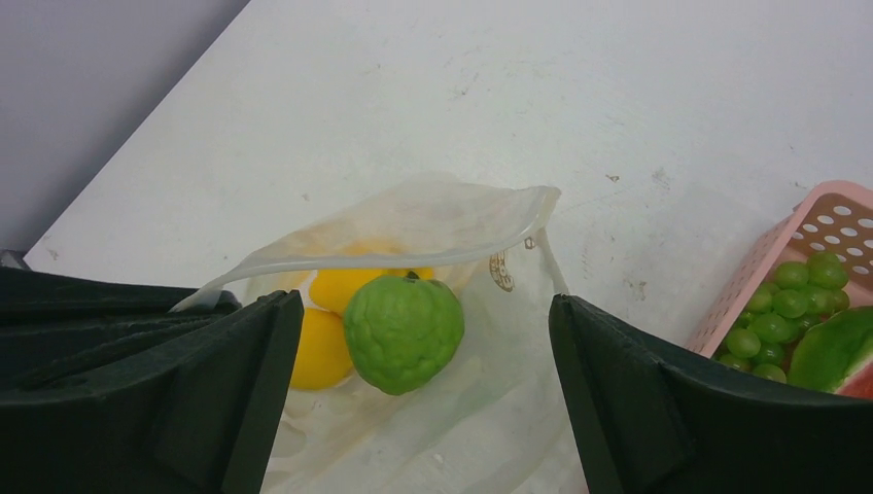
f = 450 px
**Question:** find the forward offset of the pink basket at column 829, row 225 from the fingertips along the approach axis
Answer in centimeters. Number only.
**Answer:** 11.8

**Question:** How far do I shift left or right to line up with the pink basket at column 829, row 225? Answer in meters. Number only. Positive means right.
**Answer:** 0.269

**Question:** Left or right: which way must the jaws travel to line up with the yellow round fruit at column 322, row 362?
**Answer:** left

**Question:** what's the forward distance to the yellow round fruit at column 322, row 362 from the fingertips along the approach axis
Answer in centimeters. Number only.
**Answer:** 6.4

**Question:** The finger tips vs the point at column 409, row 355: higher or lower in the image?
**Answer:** higher

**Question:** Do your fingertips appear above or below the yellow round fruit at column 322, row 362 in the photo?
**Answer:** above

